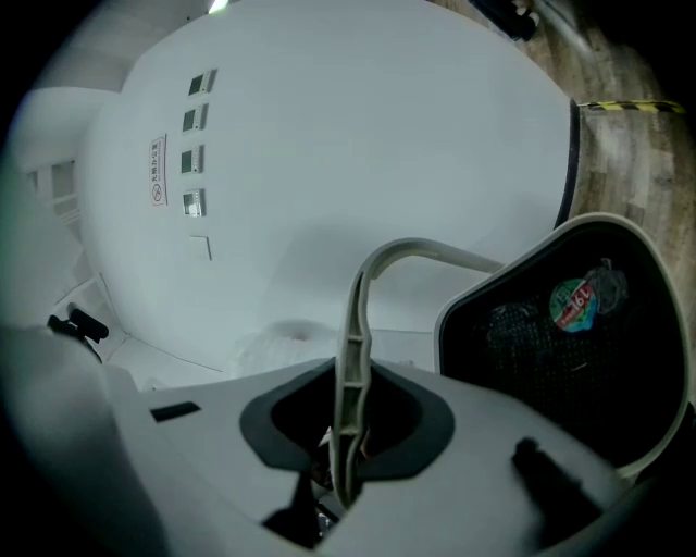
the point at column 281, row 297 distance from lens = 54 cm
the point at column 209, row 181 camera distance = 35 cm
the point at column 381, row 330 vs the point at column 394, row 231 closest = The point at column 394, row 231
